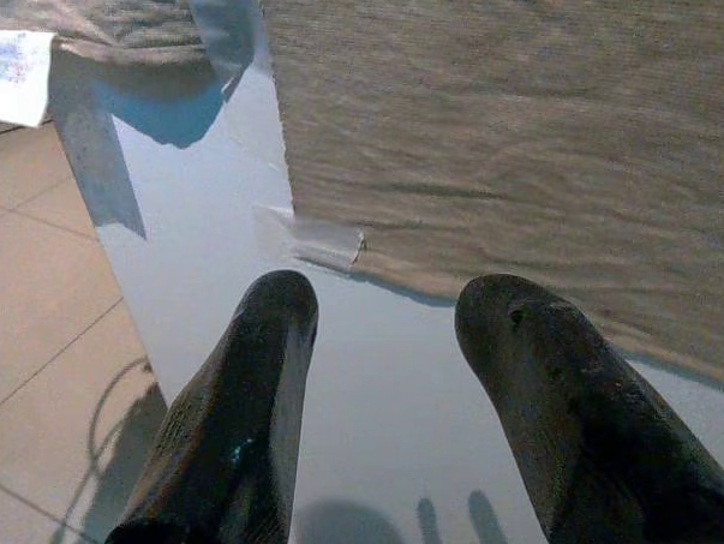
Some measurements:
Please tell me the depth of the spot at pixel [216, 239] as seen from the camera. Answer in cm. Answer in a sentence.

The range from the camera to the spot at pixel [216, 239] is 34.8cm.

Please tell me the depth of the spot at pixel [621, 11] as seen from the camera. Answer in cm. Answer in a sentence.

The range from the camera to the spot at pixel [621, 11] is 15.0cm.

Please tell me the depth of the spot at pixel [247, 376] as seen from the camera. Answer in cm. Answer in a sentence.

The range from the camera to the spot at pixel [247, 376] is 6.6cm.

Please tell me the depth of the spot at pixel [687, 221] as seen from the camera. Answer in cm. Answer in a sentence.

The range from the camera to the spot at pixel [687, 221] is 18.3cm.

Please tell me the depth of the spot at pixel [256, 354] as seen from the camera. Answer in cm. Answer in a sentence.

The range from the camera to the spot at pixel [256, 354] is 7.0cm.

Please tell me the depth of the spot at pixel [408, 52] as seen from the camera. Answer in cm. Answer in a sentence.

The range from the camera to the spot at pixel [408, 52] is 19.0cm.

